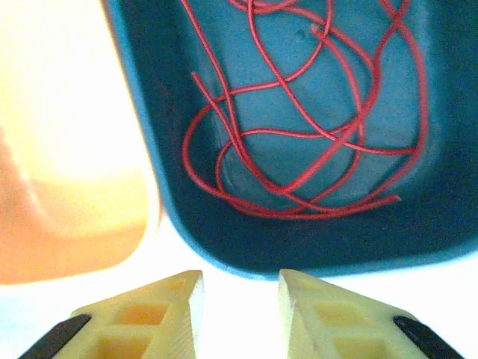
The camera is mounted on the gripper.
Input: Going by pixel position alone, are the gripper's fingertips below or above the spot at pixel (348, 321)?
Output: In the photo, the gripper's fingertips are above the spot at pixel (348, 321).
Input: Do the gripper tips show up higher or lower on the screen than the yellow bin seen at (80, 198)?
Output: The gripper tips are lower in the image.
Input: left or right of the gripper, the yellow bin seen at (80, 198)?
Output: Confirmed: left.
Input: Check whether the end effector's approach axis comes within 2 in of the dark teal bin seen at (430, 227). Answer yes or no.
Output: No
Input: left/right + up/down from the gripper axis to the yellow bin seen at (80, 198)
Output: To center the yellow bin seen at (80, 198) on the tool axis, the gripper moves 12.7 cm to the left and 4.5 cm down.
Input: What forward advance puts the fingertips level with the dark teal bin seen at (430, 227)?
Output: 4.9 cm in the pointing direction.
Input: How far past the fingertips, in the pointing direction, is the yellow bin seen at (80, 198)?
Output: The yellow bin seen at (80, 198) is 12.9 cm ahead.
